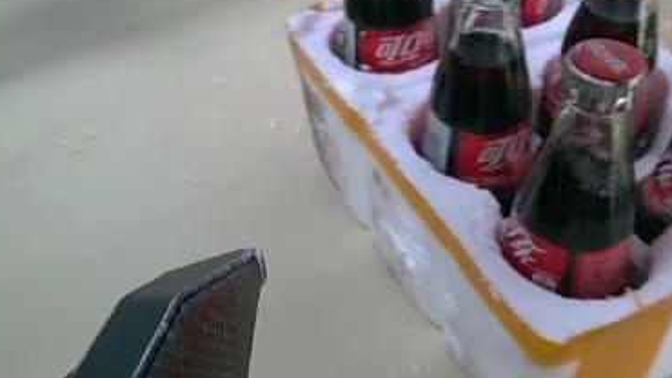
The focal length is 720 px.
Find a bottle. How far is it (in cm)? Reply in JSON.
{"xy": [567, 238], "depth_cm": 26.9}
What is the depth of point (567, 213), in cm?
26.5
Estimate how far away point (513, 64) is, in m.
0.302
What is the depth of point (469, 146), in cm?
31.7
